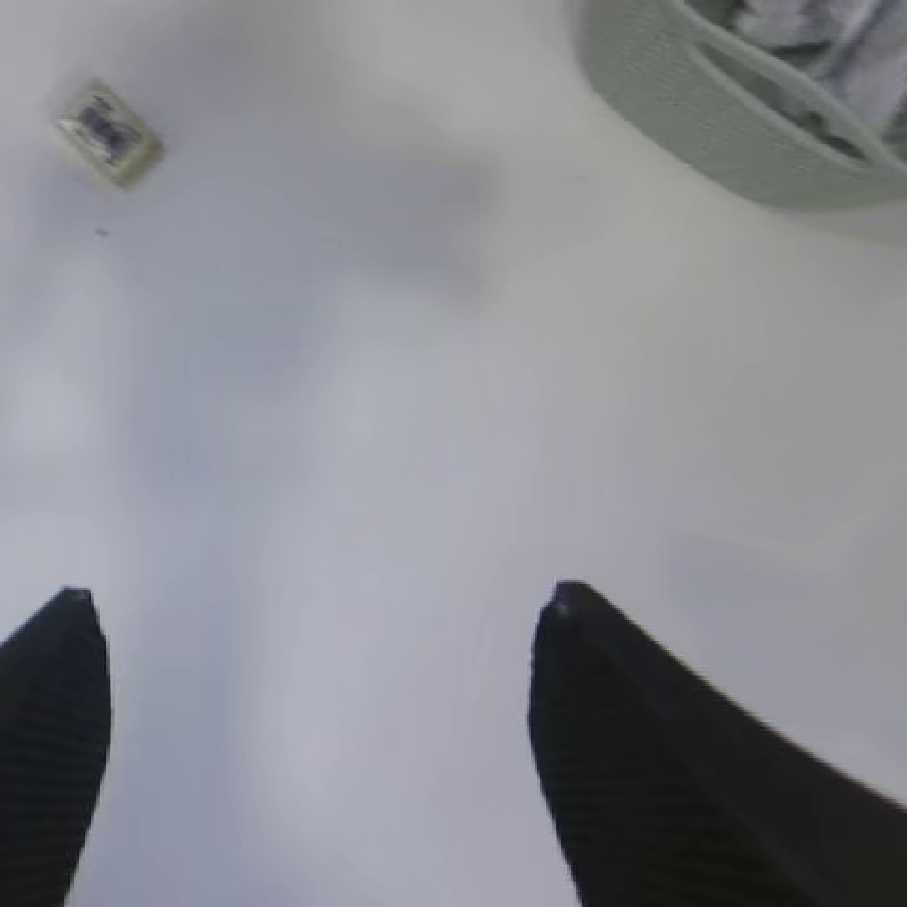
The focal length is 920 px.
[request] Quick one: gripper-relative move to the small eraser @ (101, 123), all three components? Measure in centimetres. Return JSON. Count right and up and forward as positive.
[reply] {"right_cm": -7.3, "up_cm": 3.1, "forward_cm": 25.5}
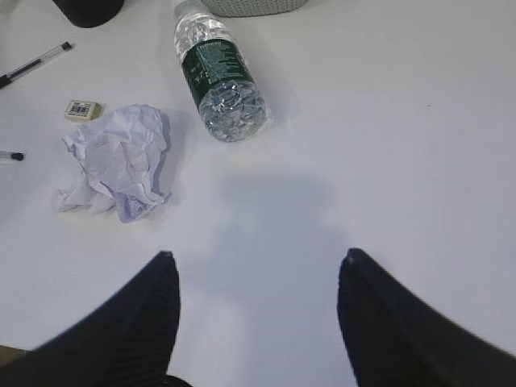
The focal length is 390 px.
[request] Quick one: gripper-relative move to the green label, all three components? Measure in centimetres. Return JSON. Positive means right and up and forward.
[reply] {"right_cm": -3.4, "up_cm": 2.1, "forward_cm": 26.8}
